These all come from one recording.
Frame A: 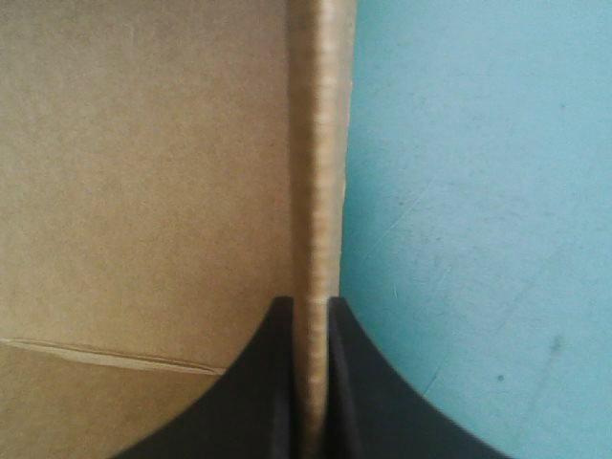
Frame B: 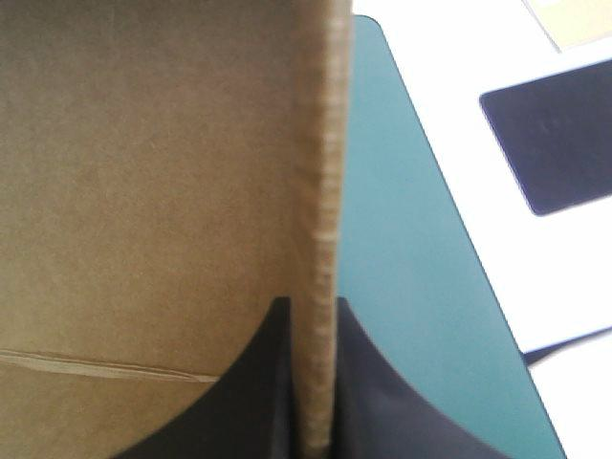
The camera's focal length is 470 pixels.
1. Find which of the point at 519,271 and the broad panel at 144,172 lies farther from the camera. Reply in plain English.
In terms of distance to the camera, between the point at 519,271 and the broad panel at 144,172 the larger belongs to the point at 519,271.
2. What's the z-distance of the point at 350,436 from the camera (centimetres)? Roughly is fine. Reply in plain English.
Seen from the camera, the point at 350,436 lies at a depth of 6 cm.
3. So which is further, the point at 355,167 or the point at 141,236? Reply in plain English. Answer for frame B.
Of the point at 355,167 and the point at 141,236, the one sitting further away is the point at 355,167.
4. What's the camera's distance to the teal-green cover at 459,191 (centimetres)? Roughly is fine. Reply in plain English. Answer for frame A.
The camera sees the teal-green cover at 459,191 at a depth of 30 cm.
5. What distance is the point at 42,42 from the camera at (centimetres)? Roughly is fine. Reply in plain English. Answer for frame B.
Along the camera's viewing axis, the point at 42,42 is 19 cm out.
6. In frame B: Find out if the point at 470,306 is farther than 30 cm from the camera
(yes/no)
Yes
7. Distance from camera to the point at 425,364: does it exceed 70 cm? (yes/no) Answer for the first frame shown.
No
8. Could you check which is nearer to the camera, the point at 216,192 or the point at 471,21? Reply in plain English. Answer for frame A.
Comparing the point at 216,192 with the point at 471,21, the nearer to the camera is the point at 216,192.
